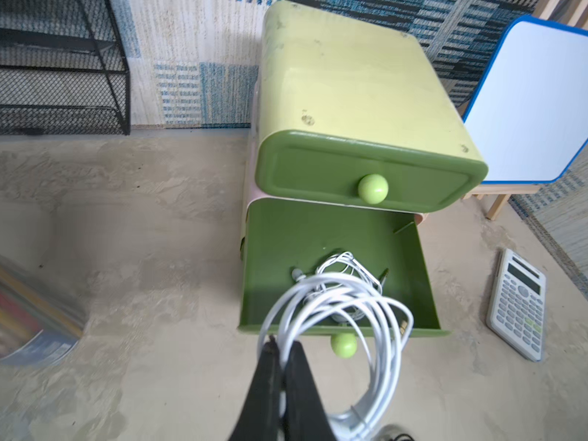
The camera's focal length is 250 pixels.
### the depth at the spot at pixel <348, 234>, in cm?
30.5 centimeters

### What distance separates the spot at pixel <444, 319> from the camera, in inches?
15.1 inches

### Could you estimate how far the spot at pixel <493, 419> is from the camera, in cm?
33.1 centimeters

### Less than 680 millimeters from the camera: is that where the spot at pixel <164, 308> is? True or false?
true

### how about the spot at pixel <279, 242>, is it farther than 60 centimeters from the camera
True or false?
false

